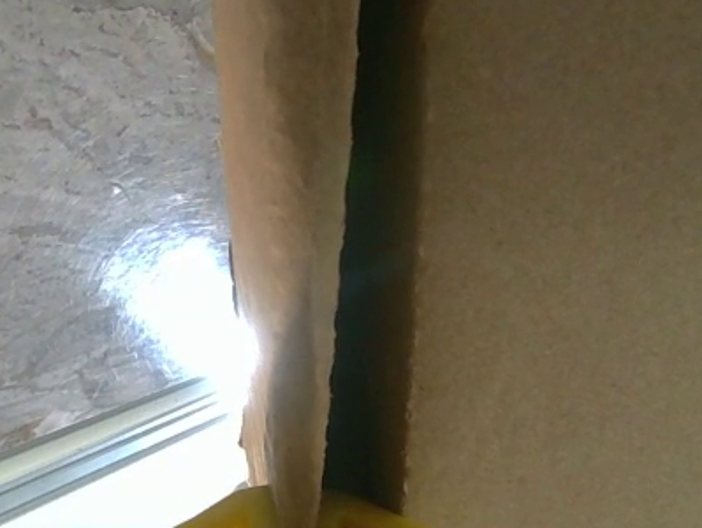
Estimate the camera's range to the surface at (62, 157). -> ~14.1 cm
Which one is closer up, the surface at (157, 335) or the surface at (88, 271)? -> The surface at (88, 271)
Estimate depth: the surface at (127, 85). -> ~13.7 cm
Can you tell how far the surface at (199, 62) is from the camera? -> ~14.6 cm
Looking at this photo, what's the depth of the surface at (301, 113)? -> ~6.6 cm
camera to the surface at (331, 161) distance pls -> ~6.8 cm
